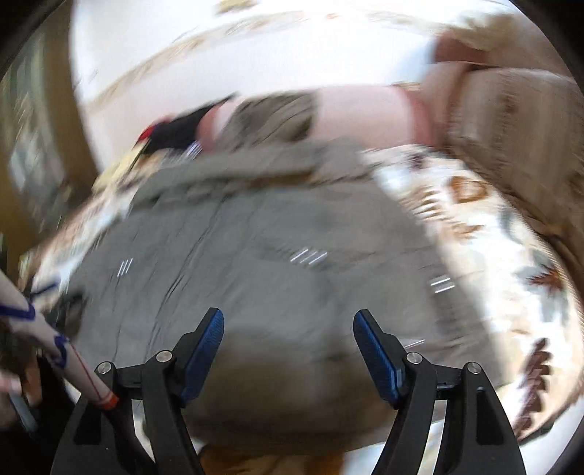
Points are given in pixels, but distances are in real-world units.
(1) How far is the spot at pixel (126, 149) located from the spot at pixel (422, 278)?
Solution: 145.9 cm
(2) Find the depth of the spot at pixel (422, 278).
Solution: 16.5 cm
(3) How much distance separates the camera from the spot at pixel (126, 149)?
Solution: 95.7 cm
(4) Any idea how far the spot at pixel (265, 86) is from the spot at pixel (367, 107)?
Solution: 46.8 cm
